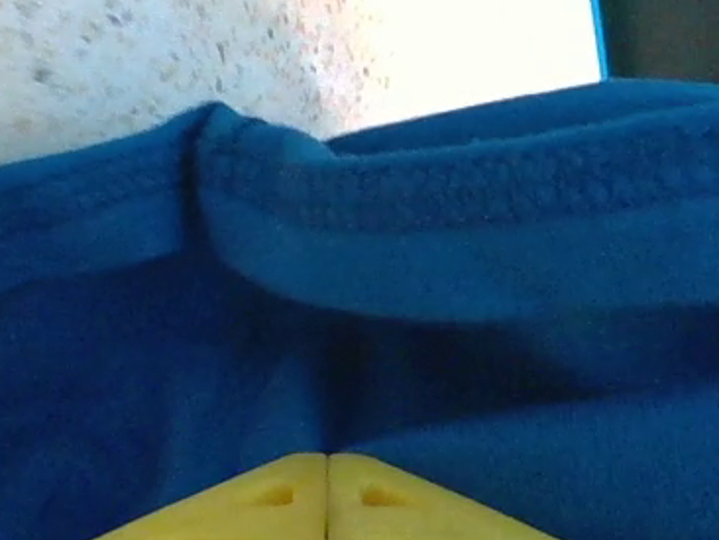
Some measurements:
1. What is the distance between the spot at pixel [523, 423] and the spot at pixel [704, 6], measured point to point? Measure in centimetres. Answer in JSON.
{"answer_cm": 48.7}
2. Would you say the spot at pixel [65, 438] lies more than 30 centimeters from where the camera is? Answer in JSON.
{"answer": false}
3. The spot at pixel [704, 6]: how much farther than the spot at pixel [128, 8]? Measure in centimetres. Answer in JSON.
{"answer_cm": 33.1}
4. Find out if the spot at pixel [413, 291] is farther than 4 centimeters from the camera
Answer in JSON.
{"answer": true}
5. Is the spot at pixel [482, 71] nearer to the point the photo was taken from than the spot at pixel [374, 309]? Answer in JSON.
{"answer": false}
